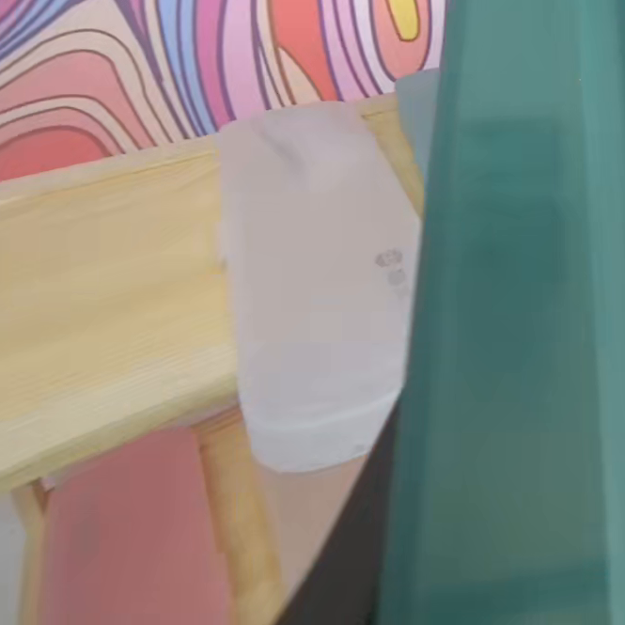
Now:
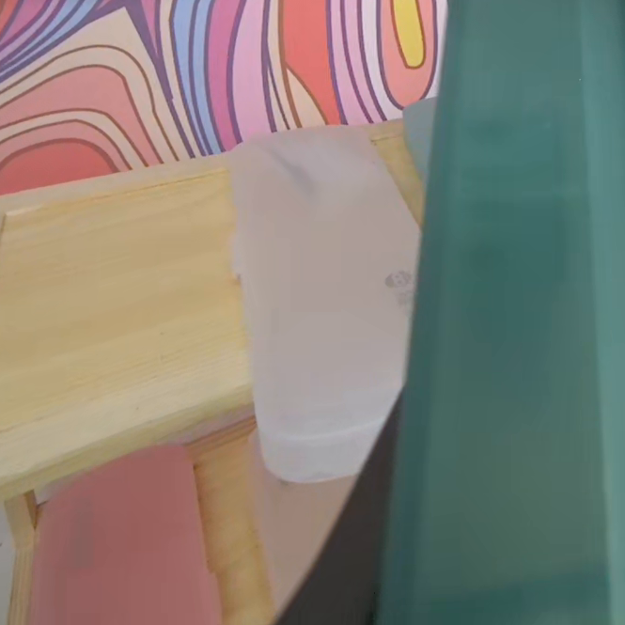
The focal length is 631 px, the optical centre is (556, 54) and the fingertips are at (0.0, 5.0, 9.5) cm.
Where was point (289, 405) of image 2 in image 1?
[276, 395]
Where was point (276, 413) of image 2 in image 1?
[263, 403]
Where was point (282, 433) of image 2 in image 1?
[270, 424]
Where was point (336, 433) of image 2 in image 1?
[329, 420]
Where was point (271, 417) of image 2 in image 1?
[257, 409]
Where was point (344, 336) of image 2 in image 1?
[336, 320]
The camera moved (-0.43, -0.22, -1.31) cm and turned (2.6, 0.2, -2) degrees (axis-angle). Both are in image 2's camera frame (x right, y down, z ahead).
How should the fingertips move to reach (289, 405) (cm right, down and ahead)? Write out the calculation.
In image 1: (276, 395)
Lens distortion: small
Corrected for the turn = (276, 395) rotated by (-2.6, -0.2, 2) degrees = (254, 423)
Shift in x = 254 - 289 = -35 px
Pixels from centre = 254 - 556 = -302 px
Depth = (focal length × move right - pixels from centre × move ahead) / shift = (631 × (-0.43) - (-302) × (-1.31)) / (-35) = (-271.33 - 395.62) / (-35) = -666.95 / (-35) = 19.1 cm
Right of the camera ≈ -8.1 cm
Down from the camera ≈ 10.0 cm
Offset = (right, down, depth) - fingertips = (-8.1, 10.0, 19.1) - (0.0, 5.0, 9.5) = (-8.1, 5.0, 9.6) cm
Between the fingers? no
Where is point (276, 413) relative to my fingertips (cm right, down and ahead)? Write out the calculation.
In image 1: (263, 403)
Lens distortion: small
Corrected for the turn = (263, 403) rotated by (-2.6, -0.2, 2) degrees = (240, 431)
Shift in x = 240 - 276 = -36 px
Pixels from centre = 240 - 556 = -316 px
Depth = (focal length × move right - pixels from centre × move ahead) / shift = (631 × (-0.43) - (-316) × (-1.31)) / (-36) = (-271.33 - 413.96) / (-36) = -685.29 / (-36) = 19.0 cm
Right of the camera ≈ -8.4 cm
Down from the camera ≈ 10.1 cm
Offset = (right, down, depth) - fingertips = (-8.4, 10.1, 19.0) - (0.0, 5.0, 9.5) = (-8.4, 5.1, 9.5) cm
Between the fingers? no
